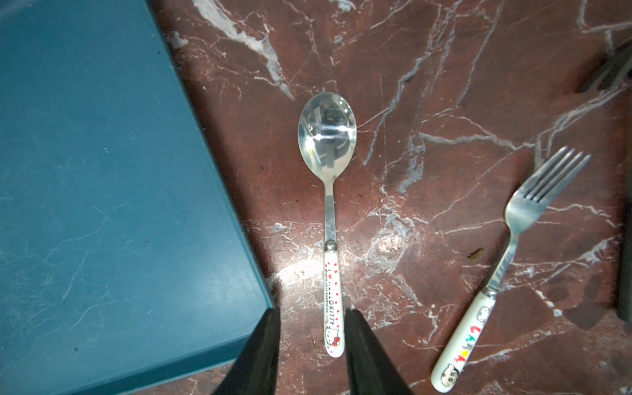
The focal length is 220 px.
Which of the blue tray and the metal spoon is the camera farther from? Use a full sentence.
Comparing the blue tray with the metal spoon, the object at greater depth is the blue tray.
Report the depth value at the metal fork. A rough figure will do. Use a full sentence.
In this image, the depth of the metal fork is roughly 149 mm.
